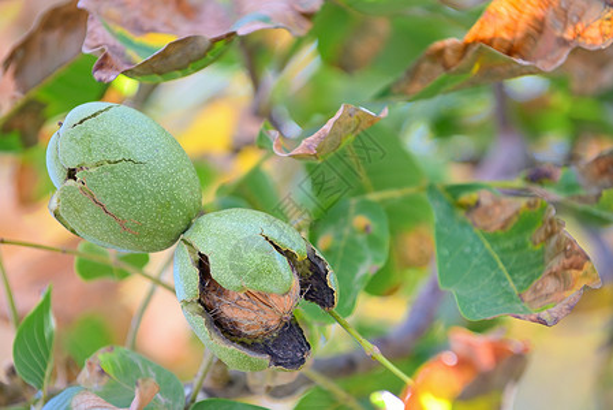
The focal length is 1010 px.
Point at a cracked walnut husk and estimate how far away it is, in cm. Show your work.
Location: (250, 287)
Opposite edges: (206, 215), (298, 368)
Apparent size = √((298 − 206)² + (368 − 215)²) = 179 px
Actual size ≈ 5.0 cm
Depth = focal length × actual size / apparent size = 1010 × 5.0 / 179 = 28.2 cm
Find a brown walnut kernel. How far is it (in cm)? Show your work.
Location: (246, 306)
Opposite edges: (200, 294), (291, 319)
Apparent size = √((291 − 200)² + (319 − 294)²) = 94 px
Actual size ≈ 2.6 cm
Depth = focal length × actual size / apparent size = 1010 × 2.6 / 94 = 27.9 cm
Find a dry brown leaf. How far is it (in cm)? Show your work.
Location: (458, 67)
Opposite edges: (392, 85), (535, 67)
Apparent size = √((535 − 392)² + (85 − 67)²) = 144 px
Actual size ≈ 4.7 cm
Depth = focal length × actual size / apparent size = 1010 × 4.7 / 144 = 33.0 cm
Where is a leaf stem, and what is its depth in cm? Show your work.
Location: (145, 306)
Opposite edges: (126, 346), (171, 253)
Apparent size = √((171 − 126)² + (346 − 253)²) = 103 px
Actual size ≈ 3.7 cm
Depth = focal length × actual size / apparent size = 1010 × 3.7 / 103 = 36.3 cm
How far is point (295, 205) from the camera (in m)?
0.35
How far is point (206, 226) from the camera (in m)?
0.29
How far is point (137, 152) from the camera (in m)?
0.28
